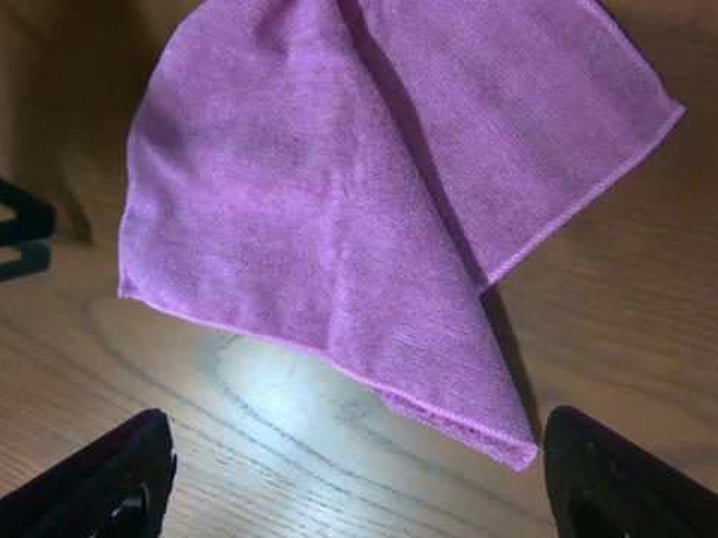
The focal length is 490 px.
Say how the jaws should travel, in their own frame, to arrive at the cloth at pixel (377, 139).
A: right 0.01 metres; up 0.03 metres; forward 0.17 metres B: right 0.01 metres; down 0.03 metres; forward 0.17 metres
A
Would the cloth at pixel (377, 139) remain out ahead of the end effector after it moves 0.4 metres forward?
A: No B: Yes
A
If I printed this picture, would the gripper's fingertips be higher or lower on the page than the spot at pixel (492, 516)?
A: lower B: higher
B
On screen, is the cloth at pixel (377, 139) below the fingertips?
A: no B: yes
A
